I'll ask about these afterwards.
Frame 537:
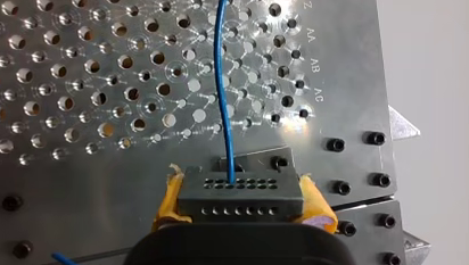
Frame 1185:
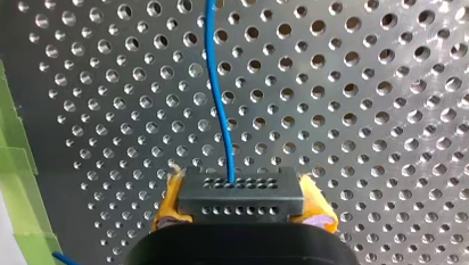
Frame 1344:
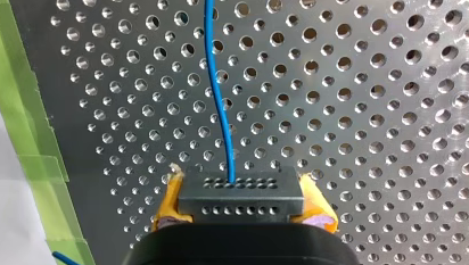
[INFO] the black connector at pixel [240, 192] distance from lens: 110 mm
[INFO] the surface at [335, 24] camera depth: 211 mm
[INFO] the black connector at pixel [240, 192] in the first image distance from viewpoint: 109 mm
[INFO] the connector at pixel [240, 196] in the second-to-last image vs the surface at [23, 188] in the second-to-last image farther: The surface at [23, 188] in the second-to-last image
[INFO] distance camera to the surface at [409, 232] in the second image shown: 261 mm
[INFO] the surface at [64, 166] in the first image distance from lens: 215 mm
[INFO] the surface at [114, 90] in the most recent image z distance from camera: 255 mm
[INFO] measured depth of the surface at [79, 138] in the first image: 215 mm
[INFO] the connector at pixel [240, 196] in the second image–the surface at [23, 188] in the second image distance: 266 mm
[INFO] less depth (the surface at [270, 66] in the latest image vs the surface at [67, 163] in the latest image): The surface at [270, 66] in the latest image
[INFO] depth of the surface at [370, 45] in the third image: 212 mm
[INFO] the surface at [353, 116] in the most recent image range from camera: 232 mm
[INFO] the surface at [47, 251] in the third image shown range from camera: 342 mm
